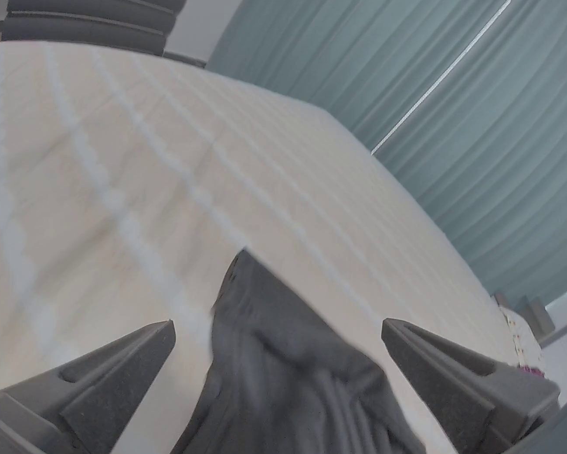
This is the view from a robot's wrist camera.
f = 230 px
(1) Depth reading at point (174, 400) (centimetres)? Roughly is fine.
Solution: Approximately 10 cm
(2) Could you check which is nearer to the camera, point (232, 116) or point (364, 399)?
Solution: Point (364, 399)
(3) Can you measure point (364, 399) to point (232, 116) (centimetres)? Roughly is fine.
Solution: Approximately 42 cm
(4) How much distance separates the camera from point (235, 38) (centimetres)? Roughly is fine.
Solution: Approximately 149 cm
(5) Estimate the camera's range to point (389, 198). Use centimetres. Roughly is fine.
Solution: Approximately 66 cm
(6) what is distance of point (372, 259) to the camera
Use centimetres. Roughly is fine.
Solution: Approximately 33 cm
(7) Along the viewing direction, how far away is point (385, 84) (centimetres)? Roughly is fine.
Solution: Approximately 114 cm
